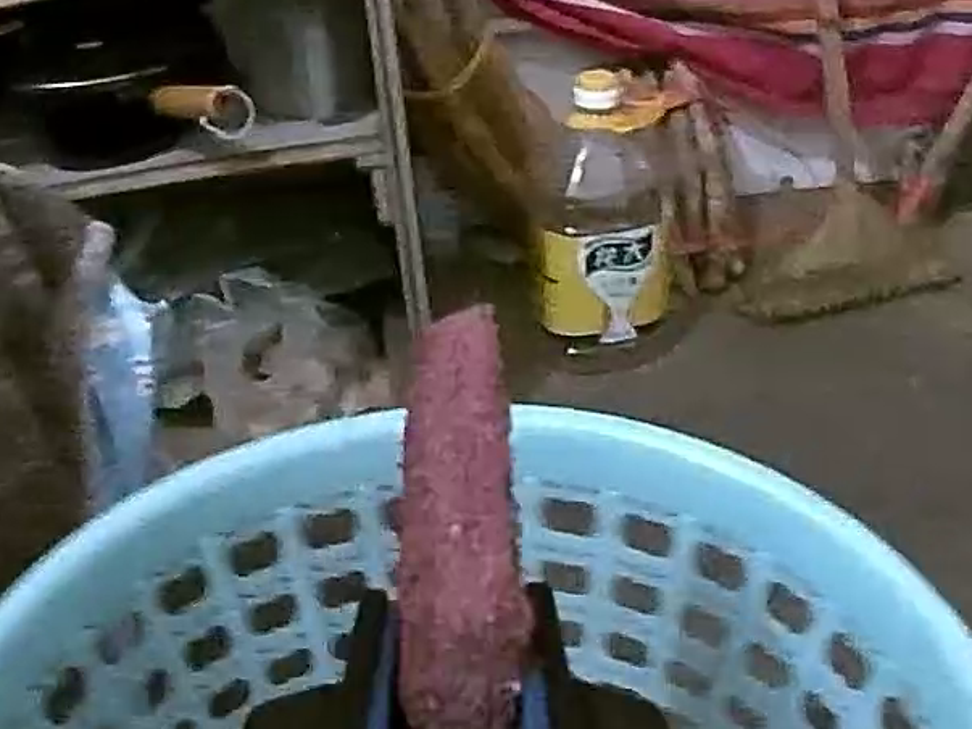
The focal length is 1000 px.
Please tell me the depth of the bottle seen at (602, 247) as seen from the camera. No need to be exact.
41 inches
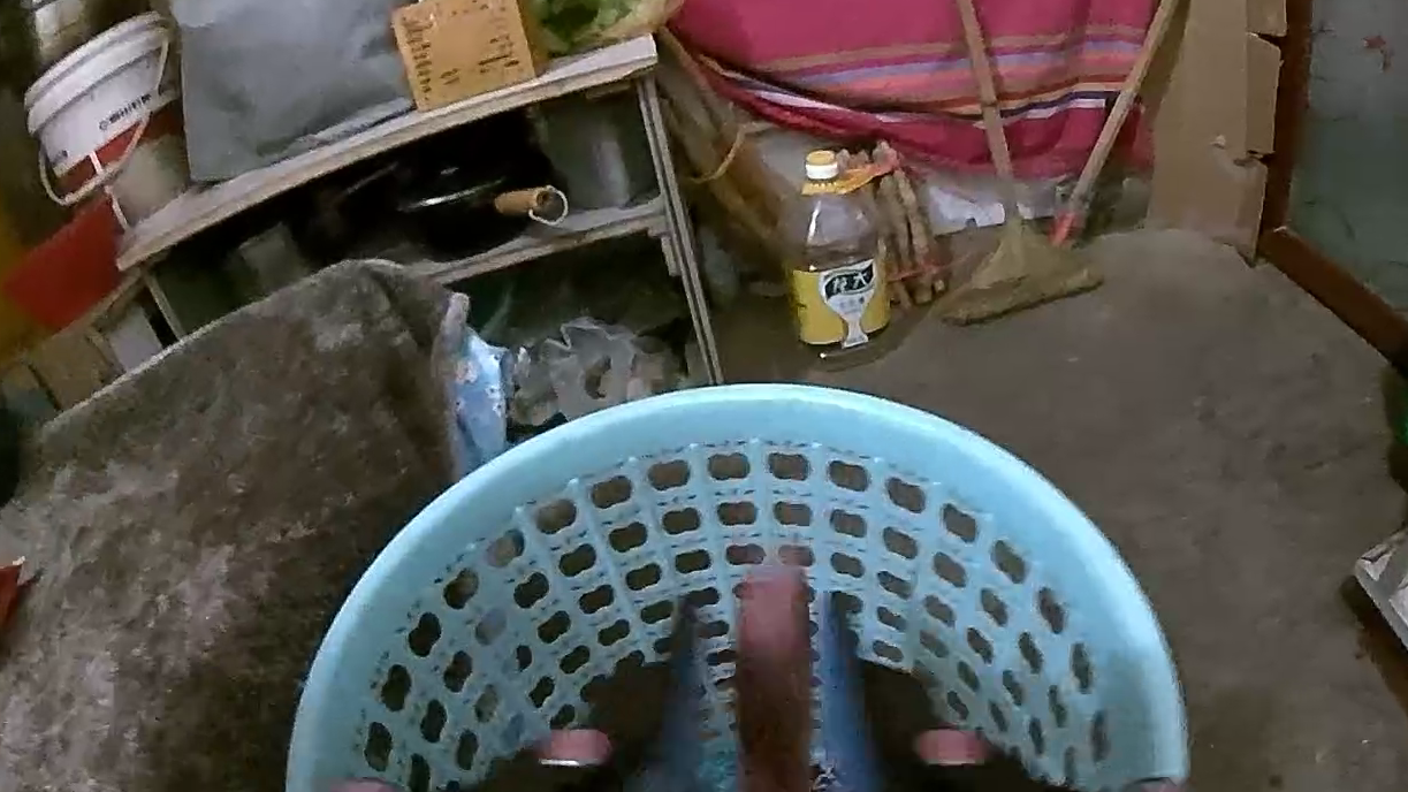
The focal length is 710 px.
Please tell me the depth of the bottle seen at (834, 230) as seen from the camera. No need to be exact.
40 inches
